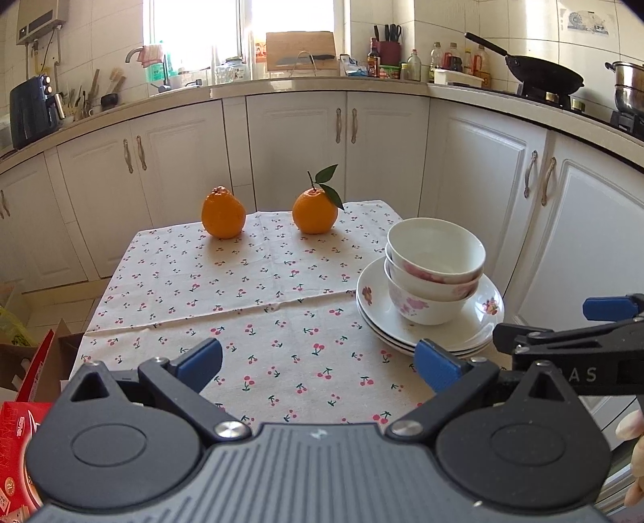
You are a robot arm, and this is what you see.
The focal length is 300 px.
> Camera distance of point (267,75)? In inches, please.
48.9
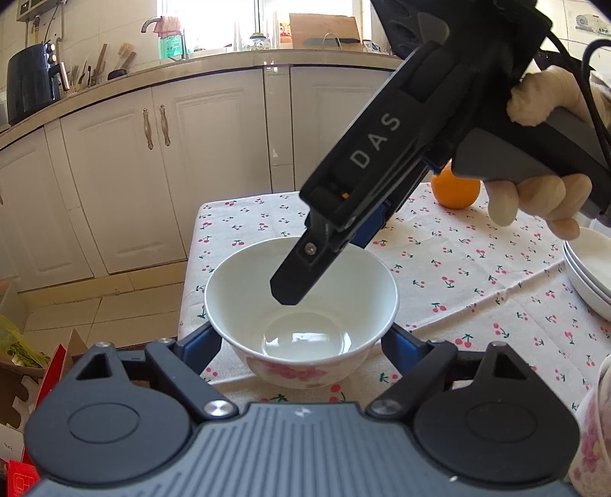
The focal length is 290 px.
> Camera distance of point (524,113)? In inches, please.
3.0
